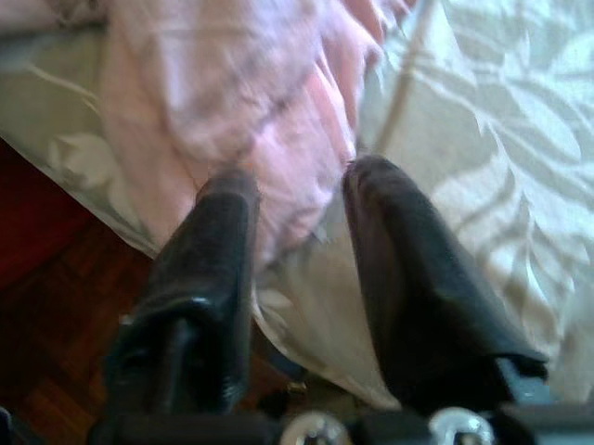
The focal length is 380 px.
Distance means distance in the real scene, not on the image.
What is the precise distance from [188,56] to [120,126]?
0.048 m

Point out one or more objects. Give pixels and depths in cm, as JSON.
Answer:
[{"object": "pale leaf-patterned sheet", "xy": [483, 121], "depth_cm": 17.9}]

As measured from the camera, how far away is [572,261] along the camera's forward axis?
0.161 meters

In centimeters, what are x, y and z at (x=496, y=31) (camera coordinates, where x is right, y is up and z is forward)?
(10.5, 9.7, 19.0)

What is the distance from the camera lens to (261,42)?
171 mm

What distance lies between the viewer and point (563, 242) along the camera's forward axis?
0.534ft

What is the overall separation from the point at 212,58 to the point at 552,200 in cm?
16.8

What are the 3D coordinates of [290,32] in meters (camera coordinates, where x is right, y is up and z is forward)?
(-0.001, 0.087, 0.174)

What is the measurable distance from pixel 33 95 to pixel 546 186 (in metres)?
0.278

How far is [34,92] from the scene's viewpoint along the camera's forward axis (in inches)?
8.56

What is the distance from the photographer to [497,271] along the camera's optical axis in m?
0.164

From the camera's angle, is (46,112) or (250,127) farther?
(46,112)

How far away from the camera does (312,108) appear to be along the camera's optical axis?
181 mm

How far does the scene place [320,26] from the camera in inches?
6.96

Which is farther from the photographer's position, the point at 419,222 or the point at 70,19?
the point at 70,19

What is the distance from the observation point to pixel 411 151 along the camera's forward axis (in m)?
0.180

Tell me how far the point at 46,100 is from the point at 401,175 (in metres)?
0.220

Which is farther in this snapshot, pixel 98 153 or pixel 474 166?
pixel 98 153
